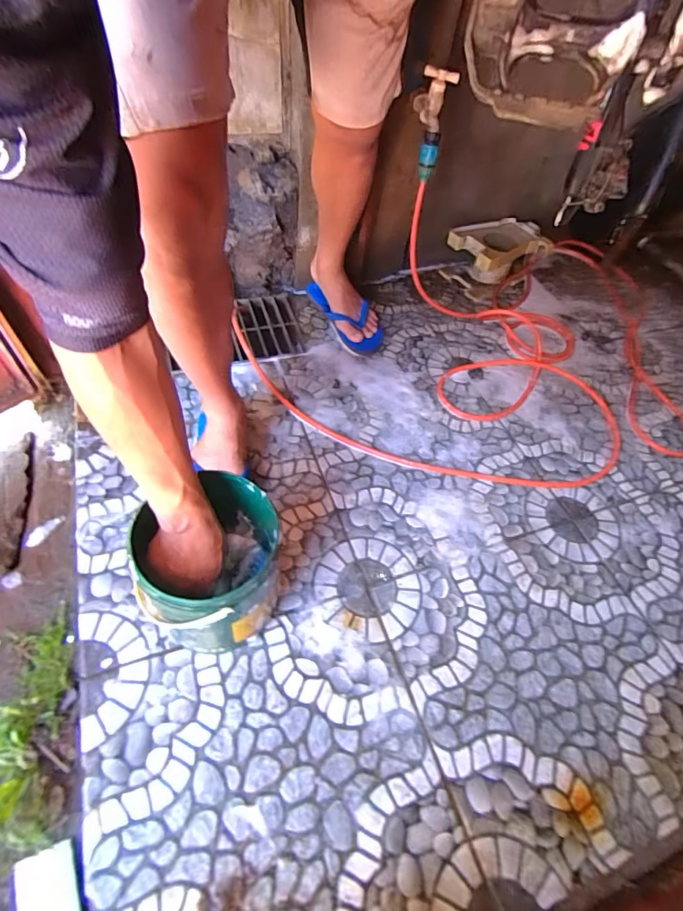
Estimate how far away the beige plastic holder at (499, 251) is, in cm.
120.9
